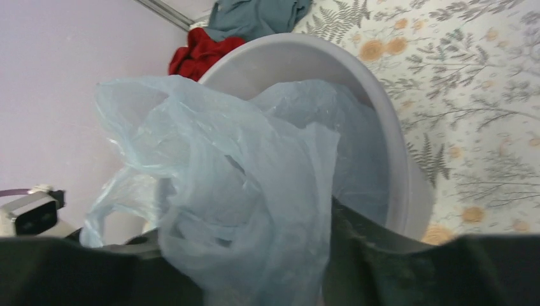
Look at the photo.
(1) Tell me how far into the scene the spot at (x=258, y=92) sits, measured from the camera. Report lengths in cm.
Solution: Looks like 29.0 centimetres.
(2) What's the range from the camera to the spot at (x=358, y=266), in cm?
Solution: The camera is 6.6 centimetres from the spot at (x=358, y=266).
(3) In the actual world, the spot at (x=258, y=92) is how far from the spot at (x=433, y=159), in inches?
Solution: They're about 10.2 inches apart.
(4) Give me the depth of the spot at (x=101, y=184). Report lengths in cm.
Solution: I'd say 74.3 centimetres.
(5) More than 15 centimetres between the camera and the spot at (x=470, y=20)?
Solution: yep
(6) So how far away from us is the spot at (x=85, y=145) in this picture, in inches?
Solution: 27.8 inches or so.
